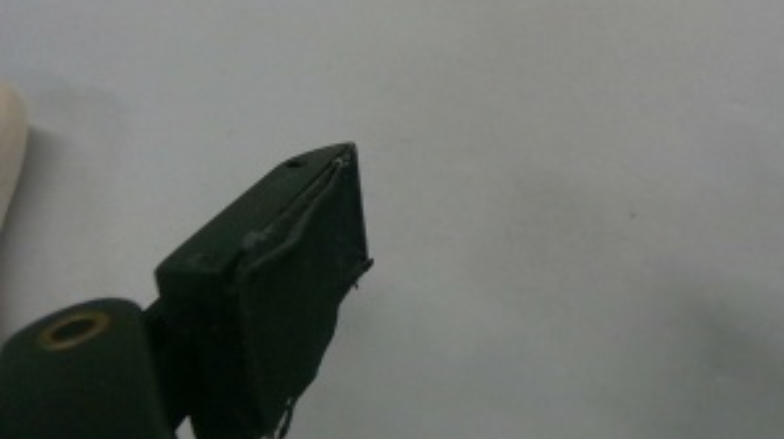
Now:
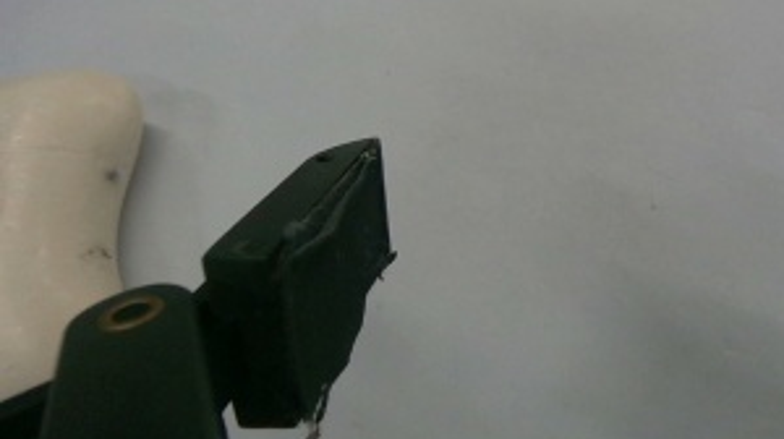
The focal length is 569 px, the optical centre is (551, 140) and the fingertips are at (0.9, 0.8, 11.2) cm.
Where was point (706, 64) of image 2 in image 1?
[686, 53]
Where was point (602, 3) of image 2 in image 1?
out of view
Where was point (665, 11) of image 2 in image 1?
out of view
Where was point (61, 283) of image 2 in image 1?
out of view
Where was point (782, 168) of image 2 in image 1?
[773, 167]
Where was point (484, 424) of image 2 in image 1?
out of view
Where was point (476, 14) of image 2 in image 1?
out of view
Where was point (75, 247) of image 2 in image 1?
out of view
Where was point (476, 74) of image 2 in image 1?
[431, 66]
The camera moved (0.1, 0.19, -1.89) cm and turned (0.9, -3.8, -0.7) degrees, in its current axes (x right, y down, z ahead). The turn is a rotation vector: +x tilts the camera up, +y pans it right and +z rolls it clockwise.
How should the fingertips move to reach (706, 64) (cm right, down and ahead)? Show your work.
Match in image 1: (686, 53)
Lens distortion: small
Corrected for the turn = (686, 53) rotated by (-0.9, 3.8, 0.7) degrees = (727, 63)
Disparity in x = 727 − 706 = 21 px
Pixels from centre = 727 − 551 = 176 px
Depth = (focal length × move right − pixels from centre × move ahead) / disparity = (569 × 0.1 − 176 × (-1.89)) / 21 = (56.9 − (-332.64)) / 21 = 389.54 / 21 = 18.5 cm
Right of the camera = (x − centre x) × depth / focal length = (706 − 551) × 18.5 / 569 = 5.0 cm
Down from the camera = (y − centre y) × depth / focal length = (64 − 140) × 18.5 / 569 = -2.5 cm
Offset = (right, down, depth) − fingertips = (5.0, -2.5, 18.5) − (0.9, 0.8, 11.2) = (4.1, -3.3, 7.3) cm
If I closed now, would that point be between the fingertips? no
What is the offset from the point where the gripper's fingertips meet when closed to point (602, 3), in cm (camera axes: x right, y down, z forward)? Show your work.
Match in image 1: out of view, so can't triangulate
Depth ≈ 19.3 cm
Right of the camera = (x − centre x) × depth / focal length = (602 − 551) × 19.3 / 569 = 1.7 cm
Down from the camera = (y − centre y) × depth / focal length = (3 − 140) × 19.3 / 569 = -4.6 cm
Offset = (right, down, depth) − fingertips = (1.7, -4.6, 19.3) − (0.9, 0.8, 11.2) = (0.8, -5.4, 8.1) cm
If I closed now, would that point be between the fingertips? no
